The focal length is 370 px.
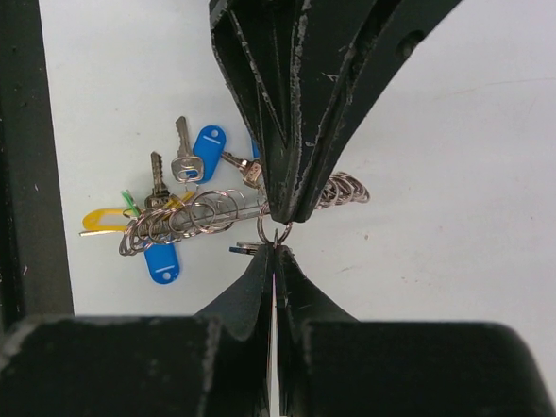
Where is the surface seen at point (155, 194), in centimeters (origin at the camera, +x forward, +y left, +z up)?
(28.0, 9.3, 1.0)

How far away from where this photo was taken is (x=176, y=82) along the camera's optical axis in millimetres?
294

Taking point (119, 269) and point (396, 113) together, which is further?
point (396, 113)

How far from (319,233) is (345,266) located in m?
0.041

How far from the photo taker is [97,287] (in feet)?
0.900

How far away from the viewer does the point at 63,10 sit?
27.0 centimetres

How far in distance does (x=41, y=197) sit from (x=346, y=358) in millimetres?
297

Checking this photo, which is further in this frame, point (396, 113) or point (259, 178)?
point (396, 113)

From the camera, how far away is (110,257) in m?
0.277

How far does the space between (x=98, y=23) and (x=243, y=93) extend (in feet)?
0.660

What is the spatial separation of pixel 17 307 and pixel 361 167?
30.1 cm

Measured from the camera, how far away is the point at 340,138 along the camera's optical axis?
0.425 ft

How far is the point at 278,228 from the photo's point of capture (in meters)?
0.321

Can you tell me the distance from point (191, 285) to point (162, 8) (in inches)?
8.79

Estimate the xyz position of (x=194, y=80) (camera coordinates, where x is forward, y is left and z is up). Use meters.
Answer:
(0.299, 0.067, 0.104)

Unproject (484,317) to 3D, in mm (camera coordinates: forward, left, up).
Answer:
(398, -225, -119)

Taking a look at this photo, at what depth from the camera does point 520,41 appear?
16.56 inches

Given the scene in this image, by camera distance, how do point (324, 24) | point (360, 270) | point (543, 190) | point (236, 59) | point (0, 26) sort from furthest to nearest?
point (543, 190) → point (360, 270) → point (0, 26) → point (236, 59) → point (324, 24)

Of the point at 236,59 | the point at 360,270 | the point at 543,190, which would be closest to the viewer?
the point at 236,59

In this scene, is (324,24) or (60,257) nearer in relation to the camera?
(324,24)

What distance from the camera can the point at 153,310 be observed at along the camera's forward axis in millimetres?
288

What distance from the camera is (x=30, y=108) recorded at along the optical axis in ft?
0.877

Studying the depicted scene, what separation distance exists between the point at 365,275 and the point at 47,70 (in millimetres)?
313
